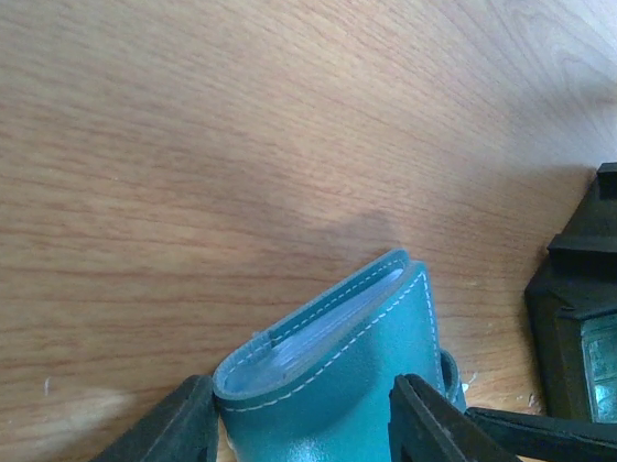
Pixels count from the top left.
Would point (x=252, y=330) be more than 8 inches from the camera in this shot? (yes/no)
no

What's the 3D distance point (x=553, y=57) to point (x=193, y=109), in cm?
21.8 centimeters

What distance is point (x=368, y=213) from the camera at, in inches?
5.2 inches

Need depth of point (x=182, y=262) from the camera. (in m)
0.092 meters

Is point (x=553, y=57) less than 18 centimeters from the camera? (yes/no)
no

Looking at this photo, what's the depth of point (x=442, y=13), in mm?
157 millimeters

